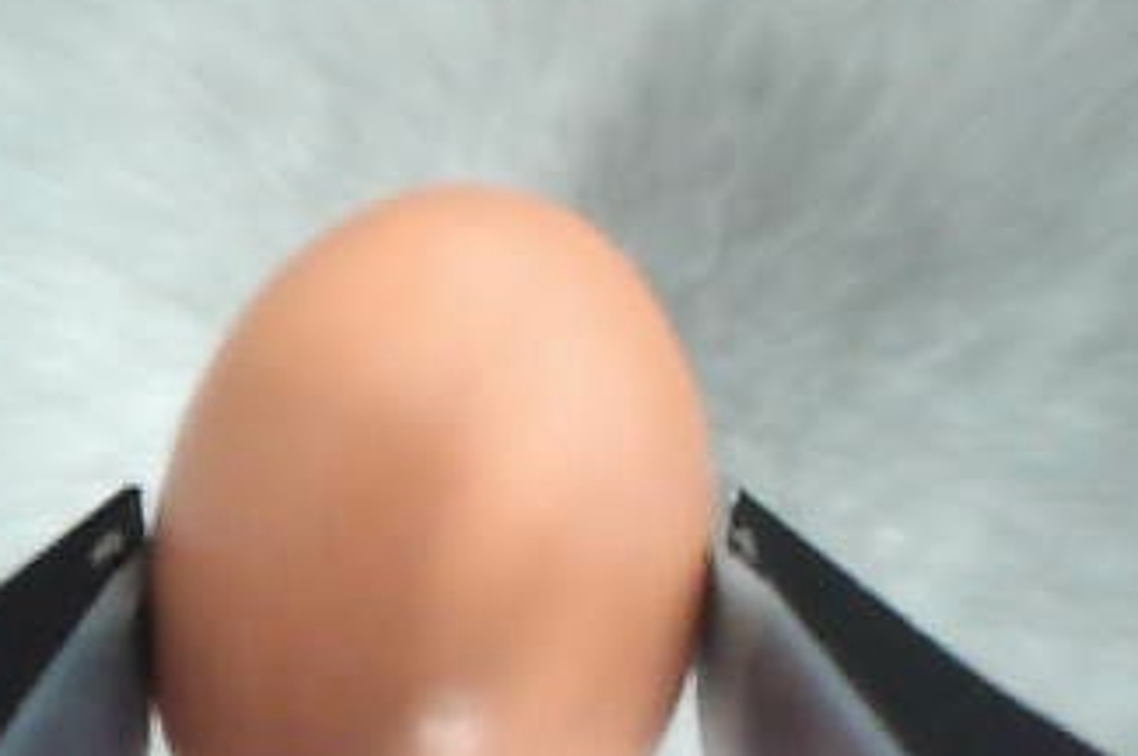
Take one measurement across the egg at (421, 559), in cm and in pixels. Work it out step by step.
True size ~ 4.0 cm
Edge pixels: (166, 474), (691, 649)
Size in the image = sqrt((691 - 166)**2 + (649 - 474)**2) = 553 px
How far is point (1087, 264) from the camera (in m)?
0.182
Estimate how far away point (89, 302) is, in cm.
19.7
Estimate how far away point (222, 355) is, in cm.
11.9
